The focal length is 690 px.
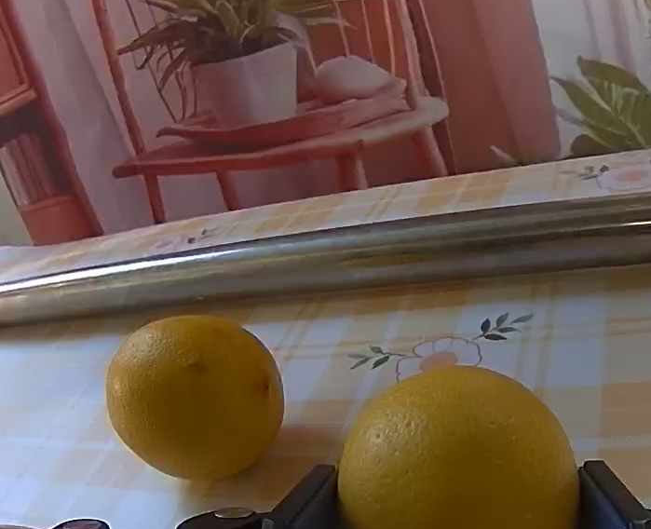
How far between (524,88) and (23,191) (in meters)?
0.770

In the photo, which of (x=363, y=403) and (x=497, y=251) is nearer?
(x=363, y=403)

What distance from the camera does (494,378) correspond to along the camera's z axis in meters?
0.130

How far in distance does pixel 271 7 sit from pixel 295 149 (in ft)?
0.543

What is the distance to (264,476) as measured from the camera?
22.1 cm

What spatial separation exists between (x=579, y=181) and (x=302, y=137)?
0.473 m

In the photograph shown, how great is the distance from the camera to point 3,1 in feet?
2.797

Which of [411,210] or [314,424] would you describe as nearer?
[314,424]

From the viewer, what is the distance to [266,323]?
1.025 feet

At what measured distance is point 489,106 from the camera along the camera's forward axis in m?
0.682

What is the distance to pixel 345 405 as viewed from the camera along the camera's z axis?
24.1 centimetres

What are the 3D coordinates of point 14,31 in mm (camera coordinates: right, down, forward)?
(-447, -326, 871)

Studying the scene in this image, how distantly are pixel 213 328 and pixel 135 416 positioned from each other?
0.038m

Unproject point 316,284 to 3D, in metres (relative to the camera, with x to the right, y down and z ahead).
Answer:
(-0.004, 0.009, 0.312)

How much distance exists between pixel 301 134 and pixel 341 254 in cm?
50.1

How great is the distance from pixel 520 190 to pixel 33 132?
816 mm

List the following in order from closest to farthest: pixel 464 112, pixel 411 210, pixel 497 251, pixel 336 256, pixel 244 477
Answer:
pixel 244 477
pixel 497 251
pixel 336 256
pixel 411 210
pixel 464 112

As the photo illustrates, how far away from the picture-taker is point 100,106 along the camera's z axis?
34.67 inches

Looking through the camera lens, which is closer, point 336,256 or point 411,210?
point 336,256

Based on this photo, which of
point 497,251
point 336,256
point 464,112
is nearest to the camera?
point 497,251

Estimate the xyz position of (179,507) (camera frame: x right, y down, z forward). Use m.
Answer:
(-0.052, 0.080, 0.222)

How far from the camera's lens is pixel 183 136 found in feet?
2.807

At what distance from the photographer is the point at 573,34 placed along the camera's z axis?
0.602 metres
